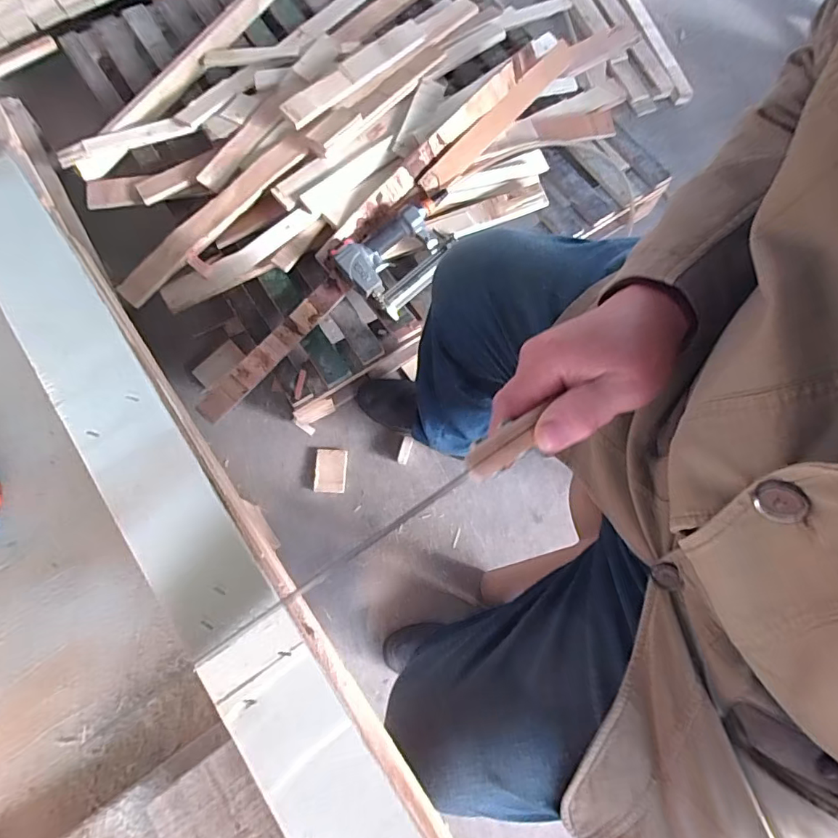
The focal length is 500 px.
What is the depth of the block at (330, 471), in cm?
99.5
